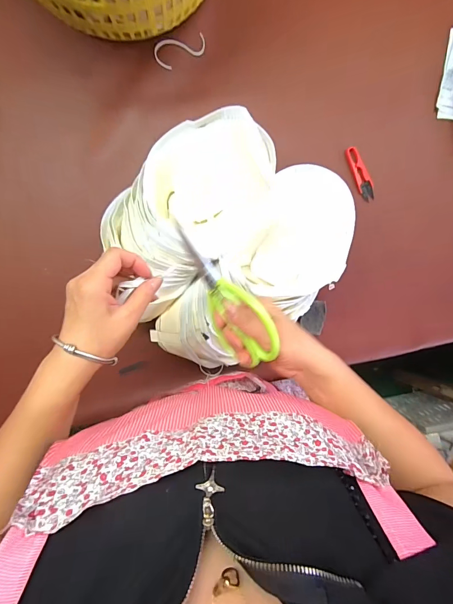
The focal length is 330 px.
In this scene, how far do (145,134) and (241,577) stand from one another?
2.073 ft

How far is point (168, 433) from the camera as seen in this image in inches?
11.34

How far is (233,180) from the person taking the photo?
17.98 inches

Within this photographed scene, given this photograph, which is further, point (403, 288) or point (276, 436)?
point (403, 288)

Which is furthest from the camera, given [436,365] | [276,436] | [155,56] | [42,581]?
[436,365]

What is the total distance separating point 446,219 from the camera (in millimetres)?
598

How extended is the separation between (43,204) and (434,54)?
76.0 cm

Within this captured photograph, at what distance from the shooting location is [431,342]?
0.646m

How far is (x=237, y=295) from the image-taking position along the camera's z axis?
362 mm

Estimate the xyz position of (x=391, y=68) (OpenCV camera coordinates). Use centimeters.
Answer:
(29.0, -41.1, 58.0)

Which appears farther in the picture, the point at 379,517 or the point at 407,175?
the point at 407,175

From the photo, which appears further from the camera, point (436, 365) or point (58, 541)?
point (436, 365)

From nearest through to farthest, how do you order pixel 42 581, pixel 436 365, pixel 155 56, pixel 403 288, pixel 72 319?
pixel 42 581
pixel 72 319
pixel 155 56
pixel 403 288
pixel 436 365

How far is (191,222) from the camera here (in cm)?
46.7

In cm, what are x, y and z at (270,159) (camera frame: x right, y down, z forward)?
(6.0, -19.4, 45.1)

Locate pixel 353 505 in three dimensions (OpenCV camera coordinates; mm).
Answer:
(85, 137, 222)

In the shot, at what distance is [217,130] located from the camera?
43.4cm

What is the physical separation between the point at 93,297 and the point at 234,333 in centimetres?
15.9

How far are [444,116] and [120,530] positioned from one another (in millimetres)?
762

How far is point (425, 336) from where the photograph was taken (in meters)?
0.638

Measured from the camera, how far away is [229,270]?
458 mm

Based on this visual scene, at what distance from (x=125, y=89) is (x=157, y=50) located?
81 millimetres
